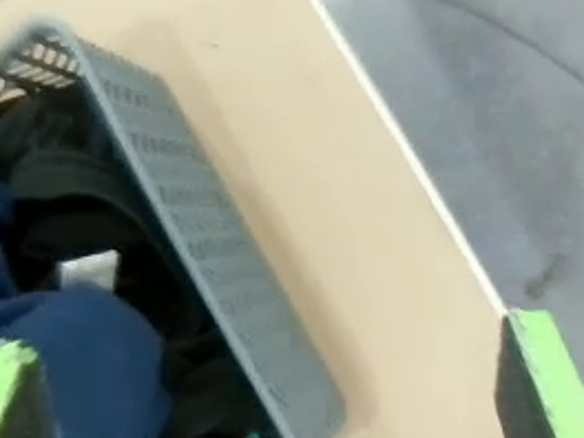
Query: Is the spot at pixel x=551, y=251 nearer the camera than the spot at pixel x=343, y=306, or is it the reverse?
Result: spot at pixel x=343, y=306
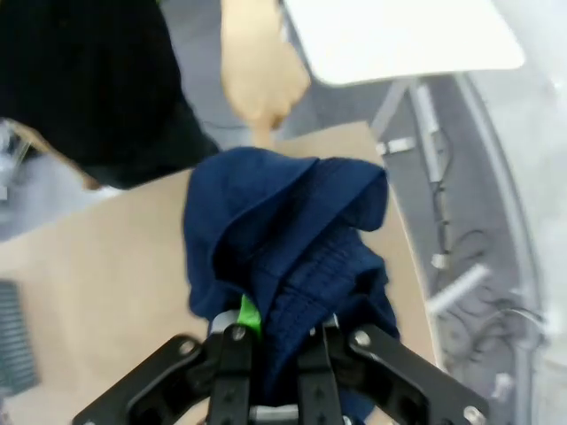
Query: Is the spot at pixel x=513, y=335 nearer the camera than the spot at pixel x=181, y=150, or is it the reverse?
Result: spot at pixel x=181, y=150
